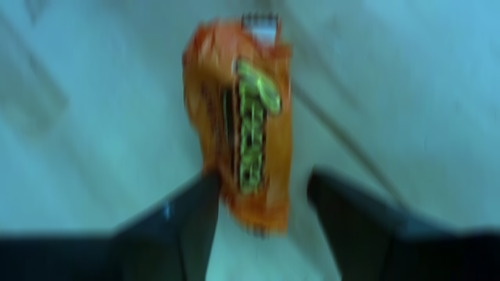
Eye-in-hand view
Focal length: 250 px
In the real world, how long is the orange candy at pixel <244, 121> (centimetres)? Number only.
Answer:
7.3
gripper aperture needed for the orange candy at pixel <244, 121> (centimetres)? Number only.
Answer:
3.7
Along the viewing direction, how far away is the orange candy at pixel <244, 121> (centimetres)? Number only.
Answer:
8.5
